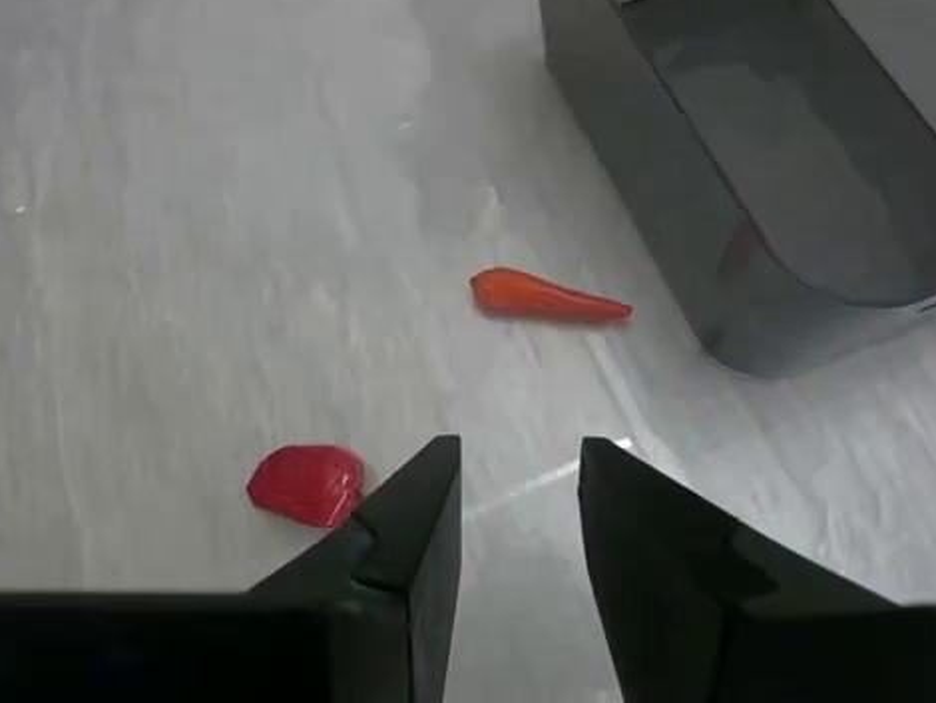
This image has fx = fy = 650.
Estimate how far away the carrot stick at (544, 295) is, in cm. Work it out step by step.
Actual size ≈ 5.5 cm
Opposite edges: (470, 289), (622, 303)
Size in pixels = √((622 − 470)² + (303 − 289)²) = 153 px
Depth = focal length × actual size / size in pixels = 650 × 5.5 / 153 = 23.4 cm
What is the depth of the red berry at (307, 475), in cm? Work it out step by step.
Actual size ≈ 2.5 cm
Opposite edges: (298, 522), (314, 444)
Size in pixels = √((314 − 298)² + (522 − 444)²) = 80 px
Depth = focal length × actual size / size in pixels = 650 × 2.5 / 80 = 20.3 cm
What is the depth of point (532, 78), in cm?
28.0
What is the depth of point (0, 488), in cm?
23.3
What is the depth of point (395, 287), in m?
0.249
